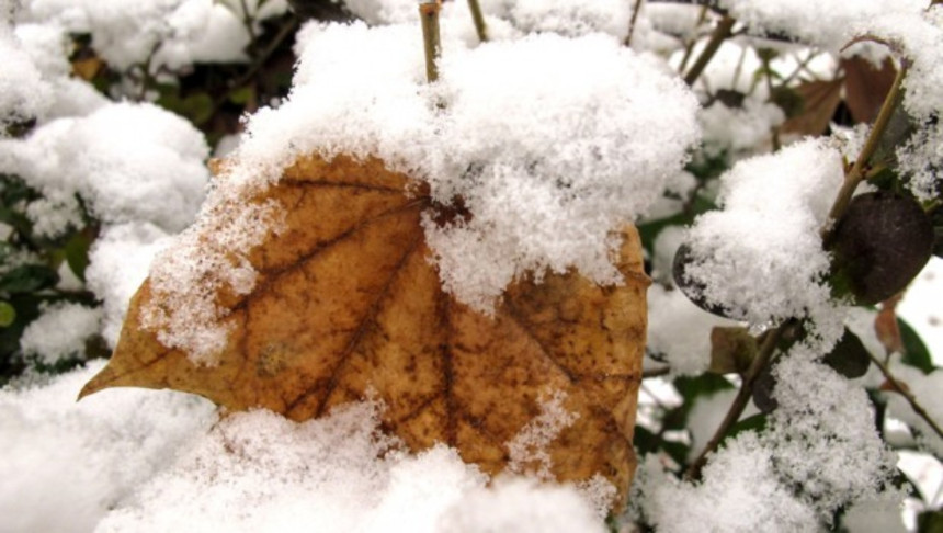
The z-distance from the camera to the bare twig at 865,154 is 201mm.
